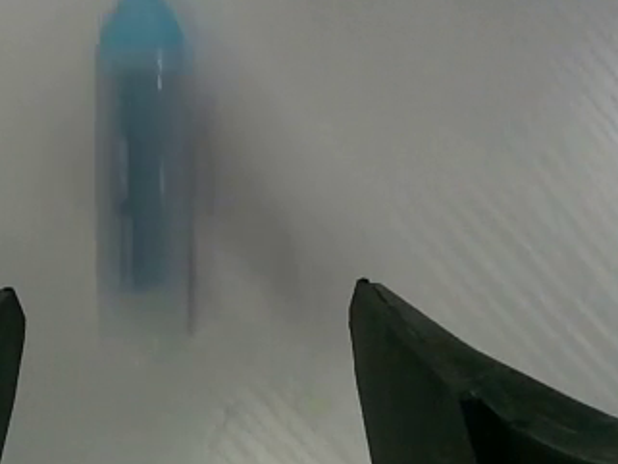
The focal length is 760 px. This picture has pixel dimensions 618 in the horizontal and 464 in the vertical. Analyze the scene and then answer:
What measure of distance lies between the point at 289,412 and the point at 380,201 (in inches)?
2.35

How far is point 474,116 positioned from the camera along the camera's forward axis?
0.185 m

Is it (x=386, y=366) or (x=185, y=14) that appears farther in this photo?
(x=185, y=14)

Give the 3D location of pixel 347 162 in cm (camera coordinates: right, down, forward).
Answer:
(0.9, -1.7, 19.0)

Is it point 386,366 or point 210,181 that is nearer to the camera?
point 386,366

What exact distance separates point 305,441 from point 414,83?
0.095 metres

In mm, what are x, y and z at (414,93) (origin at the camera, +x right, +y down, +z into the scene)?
(25, -33, 186)

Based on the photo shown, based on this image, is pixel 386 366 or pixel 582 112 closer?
pixel 386 366

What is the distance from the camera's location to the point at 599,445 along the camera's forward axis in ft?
0.251

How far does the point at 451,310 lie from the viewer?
0.627ft

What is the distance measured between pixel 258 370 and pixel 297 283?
2.5cm

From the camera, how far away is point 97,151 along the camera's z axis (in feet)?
0.652

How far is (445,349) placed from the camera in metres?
0.110

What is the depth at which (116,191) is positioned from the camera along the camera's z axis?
199mm

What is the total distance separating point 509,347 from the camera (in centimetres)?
19.0

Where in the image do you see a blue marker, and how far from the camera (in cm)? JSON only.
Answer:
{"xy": [141, 149], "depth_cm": 19.3}

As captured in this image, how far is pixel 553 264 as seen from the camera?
0.187 metres

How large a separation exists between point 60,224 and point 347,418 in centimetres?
9.2
